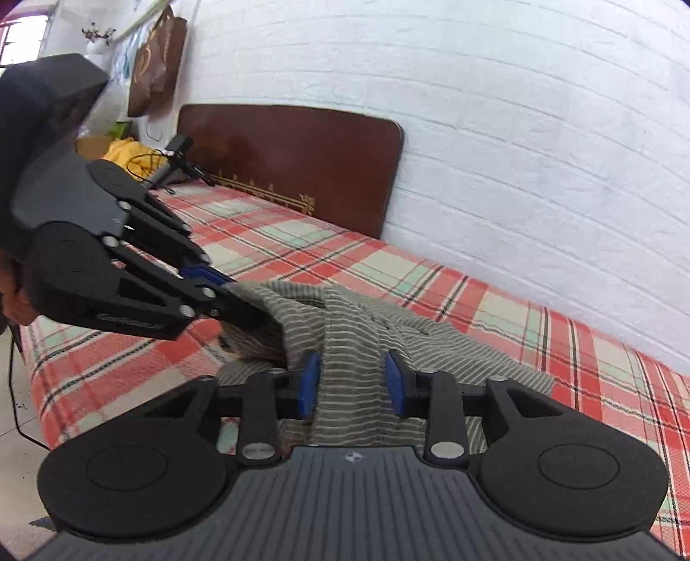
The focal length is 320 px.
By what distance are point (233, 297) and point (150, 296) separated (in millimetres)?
62

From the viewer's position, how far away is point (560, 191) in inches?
18.78

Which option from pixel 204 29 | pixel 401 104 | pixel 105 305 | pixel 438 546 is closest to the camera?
pixel 438 546

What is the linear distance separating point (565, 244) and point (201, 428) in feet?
1.998

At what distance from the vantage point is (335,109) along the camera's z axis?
0.658m

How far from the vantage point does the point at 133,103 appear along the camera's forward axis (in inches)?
36.16

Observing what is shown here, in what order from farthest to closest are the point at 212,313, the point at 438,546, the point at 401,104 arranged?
the point at 401,104 > the point at 212,313 > the point at 438,546

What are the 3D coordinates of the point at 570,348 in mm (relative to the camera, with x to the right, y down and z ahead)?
(310, 99, 384)

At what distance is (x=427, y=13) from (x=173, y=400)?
2.411 ft

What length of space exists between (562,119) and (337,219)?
20.17 inches

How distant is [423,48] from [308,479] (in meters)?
0.699

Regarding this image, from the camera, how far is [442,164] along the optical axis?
1.899ft

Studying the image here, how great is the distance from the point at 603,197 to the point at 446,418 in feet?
1.905

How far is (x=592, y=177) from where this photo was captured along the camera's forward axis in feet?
1.430

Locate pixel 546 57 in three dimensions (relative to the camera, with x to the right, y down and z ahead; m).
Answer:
(0.348, -0.403, 0.407)

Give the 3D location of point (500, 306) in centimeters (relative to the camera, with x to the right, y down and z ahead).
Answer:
(22.7, 4.1, 46.8)

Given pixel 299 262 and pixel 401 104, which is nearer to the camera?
pixel 299 262

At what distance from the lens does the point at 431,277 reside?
20.89 inches

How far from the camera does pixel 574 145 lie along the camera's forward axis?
0.437 meters

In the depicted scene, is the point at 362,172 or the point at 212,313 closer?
the point at 212,313

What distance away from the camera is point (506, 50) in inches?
17.38

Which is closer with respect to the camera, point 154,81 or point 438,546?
point 438,546

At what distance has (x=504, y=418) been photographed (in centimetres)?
6.5
